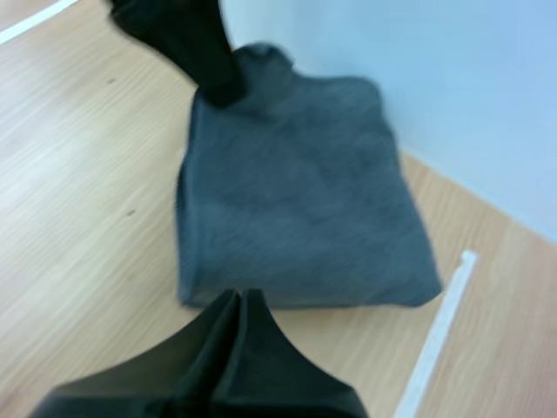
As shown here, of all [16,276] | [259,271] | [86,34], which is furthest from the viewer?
[86,34]

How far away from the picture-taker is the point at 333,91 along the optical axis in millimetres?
272

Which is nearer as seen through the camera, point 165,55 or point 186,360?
point 186,360

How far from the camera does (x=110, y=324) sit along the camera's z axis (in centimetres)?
21.7

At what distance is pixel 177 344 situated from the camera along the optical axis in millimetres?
75

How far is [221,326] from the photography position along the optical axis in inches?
3.38

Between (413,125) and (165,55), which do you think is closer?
(165,55)

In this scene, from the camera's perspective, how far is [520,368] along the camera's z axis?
0.807 ft

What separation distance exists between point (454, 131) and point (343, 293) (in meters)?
0.171

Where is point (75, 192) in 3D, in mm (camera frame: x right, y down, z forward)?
(-155, -15, 251)

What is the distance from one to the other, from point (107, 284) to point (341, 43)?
0.257 m

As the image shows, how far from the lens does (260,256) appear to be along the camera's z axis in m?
0.190

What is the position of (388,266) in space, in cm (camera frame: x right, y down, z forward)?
(6.6, 3.3, 20.9)

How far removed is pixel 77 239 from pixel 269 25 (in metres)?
0.242

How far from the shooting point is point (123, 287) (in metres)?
0.228

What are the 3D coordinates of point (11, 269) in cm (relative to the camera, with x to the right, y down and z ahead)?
(-18.0, 3.8, 22.2)

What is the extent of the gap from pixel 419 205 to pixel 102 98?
291 millimetres

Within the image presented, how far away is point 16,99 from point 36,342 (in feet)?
0.652

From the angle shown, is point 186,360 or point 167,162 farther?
point 167,162

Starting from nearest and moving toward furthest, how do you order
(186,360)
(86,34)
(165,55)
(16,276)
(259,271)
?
(186,360)
(165,55)
(259,271)
(16,276)
(86,34)

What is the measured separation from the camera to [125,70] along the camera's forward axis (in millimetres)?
306

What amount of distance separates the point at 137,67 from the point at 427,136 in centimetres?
27.1

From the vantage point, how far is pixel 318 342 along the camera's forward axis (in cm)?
23.3
